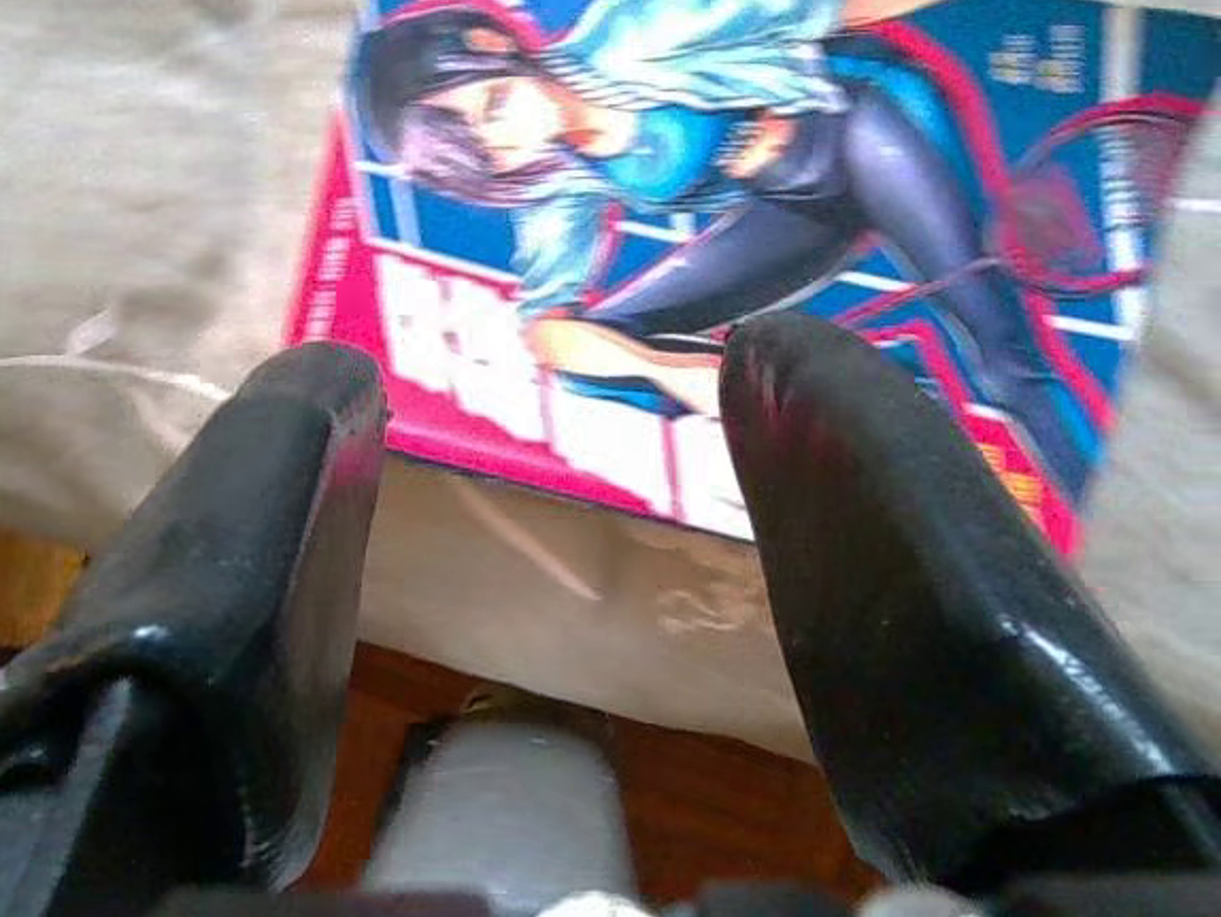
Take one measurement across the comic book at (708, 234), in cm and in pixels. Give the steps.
Actual size ≈ 19.9 cm
Endpoints: (325, 173), (1150, 306)
Size in the image = √((1150 - 325)² + (306 - 173)²) = 836 px
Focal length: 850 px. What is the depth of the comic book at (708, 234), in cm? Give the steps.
Distance = focal length · actual size / size in the image = 850 · 19.9 / 836 = 20.2 cm
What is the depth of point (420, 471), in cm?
22.2
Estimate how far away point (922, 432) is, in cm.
6.7
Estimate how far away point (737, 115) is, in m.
0.20
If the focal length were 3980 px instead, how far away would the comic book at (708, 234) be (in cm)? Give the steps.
Distance = focal length · actual size / size in the image = 3980 · 19.9 / 836 = 94.7 cm
